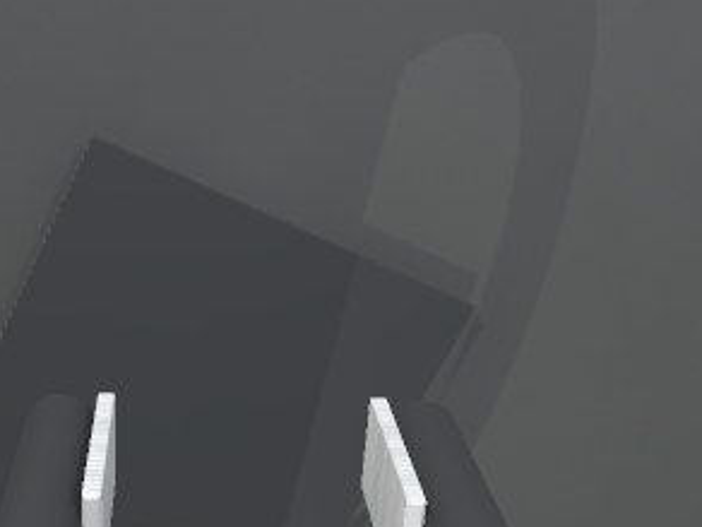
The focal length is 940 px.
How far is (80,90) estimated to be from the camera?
0.144 metres

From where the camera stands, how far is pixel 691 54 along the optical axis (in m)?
0.170

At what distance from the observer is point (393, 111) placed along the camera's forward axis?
6.27 inches

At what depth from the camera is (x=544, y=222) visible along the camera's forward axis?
174mm
